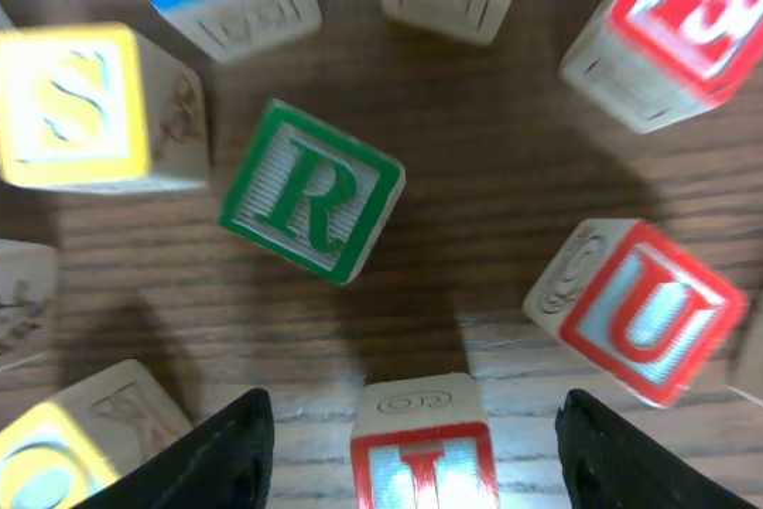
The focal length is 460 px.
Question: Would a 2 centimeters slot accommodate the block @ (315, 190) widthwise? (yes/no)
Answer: no

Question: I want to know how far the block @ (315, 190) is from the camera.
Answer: 0.093 meters

